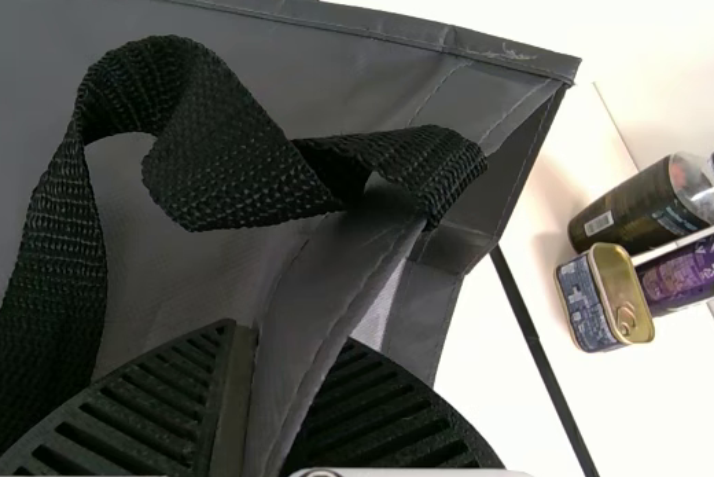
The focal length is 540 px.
| measured depth of the can at x=600, y=292 | 49.4 cm |
| gripper opening for the can at x=600, y=292 | 7.2 cm |
